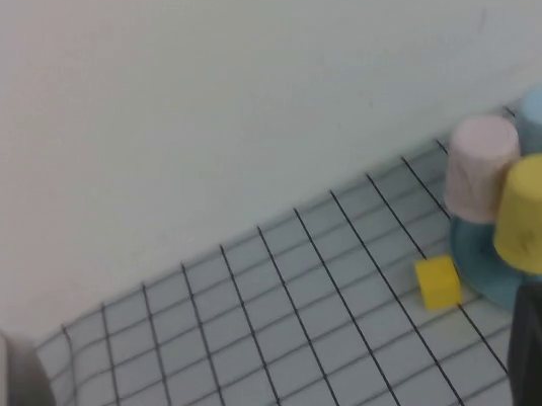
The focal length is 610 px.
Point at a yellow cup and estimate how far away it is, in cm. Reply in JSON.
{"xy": [541, 239], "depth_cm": 52.7}
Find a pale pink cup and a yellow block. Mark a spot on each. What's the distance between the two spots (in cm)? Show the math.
Pale pink cup: at (484, 147), depth ≈ 56.2 cm
Yellow block: at (438, 276), depth ≈ 61.4 cm
Gap in the image plane ≈ 13.2 cm
Depth gap = 61.4 − 56.2 = 5.2 cm
Straight-line distance = √(gap in the image plane² + depth gap²) = √(13.2² + 5.2²) = 14.2 cm
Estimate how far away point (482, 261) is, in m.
0.656
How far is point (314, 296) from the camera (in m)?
0.677
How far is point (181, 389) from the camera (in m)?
0.632
